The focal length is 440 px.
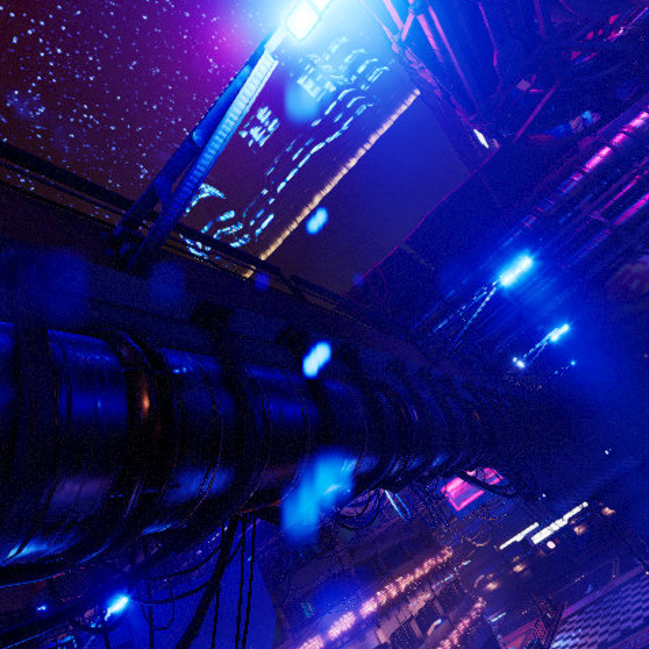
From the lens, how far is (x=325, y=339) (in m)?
6.80

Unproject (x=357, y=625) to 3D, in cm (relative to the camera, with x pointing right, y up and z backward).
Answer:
(210, -1942, -3076)

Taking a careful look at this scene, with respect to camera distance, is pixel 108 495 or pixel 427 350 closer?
pixel 108 495

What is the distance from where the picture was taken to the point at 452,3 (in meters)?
8.76

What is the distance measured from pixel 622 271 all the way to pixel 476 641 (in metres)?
32.3

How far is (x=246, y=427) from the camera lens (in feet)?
14.0

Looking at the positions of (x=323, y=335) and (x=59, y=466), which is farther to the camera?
(x=323, y=335)

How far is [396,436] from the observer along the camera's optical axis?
22.1 feet

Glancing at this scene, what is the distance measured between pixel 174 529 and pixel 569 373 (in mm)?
30019

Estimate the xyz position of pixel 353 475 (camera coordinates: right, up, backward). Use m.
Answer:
(0.40, -2.11, -6.49)

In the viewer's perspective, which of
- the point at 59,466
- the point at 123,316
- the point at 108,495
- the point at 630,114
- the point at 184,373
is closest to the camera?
the point at 59,466

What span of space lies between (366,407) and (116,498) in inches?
159

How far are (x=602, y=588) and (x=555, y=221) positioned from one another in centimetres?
4158

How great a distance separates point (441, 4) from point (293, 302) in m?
6.82

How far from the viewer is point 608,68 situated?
41.3 ft

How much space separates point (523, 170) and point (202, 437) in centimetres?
1985

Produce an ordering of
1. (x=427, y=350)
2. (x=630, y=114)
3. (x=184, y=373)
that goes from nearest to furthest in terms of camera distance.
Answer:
(x=184, y=373), (x=427, y=350), (x=630, y=114)

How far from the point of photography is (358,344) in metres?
7.53

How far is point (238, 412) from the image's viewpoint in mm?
4433

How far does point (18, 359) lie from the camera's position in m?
2.89

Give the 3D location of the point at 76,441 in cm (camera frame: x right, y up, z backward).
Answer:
(-170, -79, -306)

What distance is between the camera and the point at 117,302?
4.16 metres

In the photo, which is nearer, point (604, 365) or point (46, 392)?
point (46, 392)
